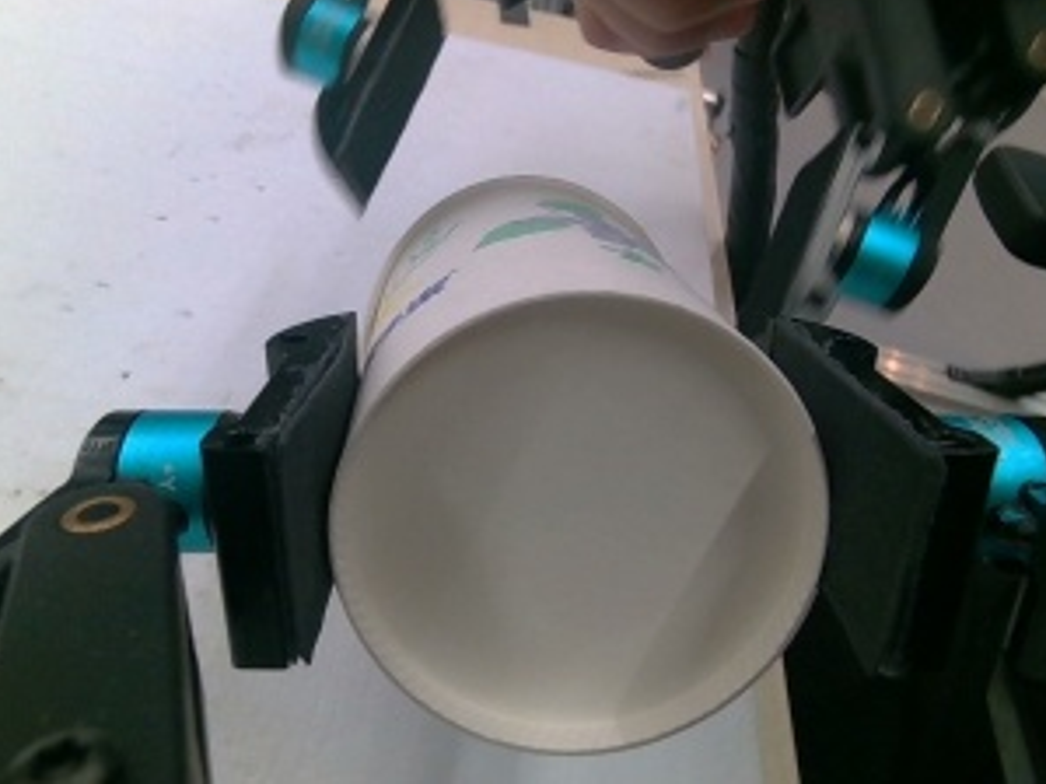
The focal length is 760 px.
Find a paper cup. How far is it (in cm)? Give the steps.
Location: (578, 516)
Endpoints: (376, 654), (719, 320)
Span in the image = √((719 - 376)² + (654 - 320)²) = 479 px
Real span ≈ 5.3 cm
Distance = focal length · real span / span in the image = 760 · 5.3 / 479 = 8.4 cm
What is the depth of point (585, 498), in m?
0.082
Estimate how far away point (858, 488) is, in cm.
8.5
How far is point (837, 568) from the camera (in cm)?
8.8
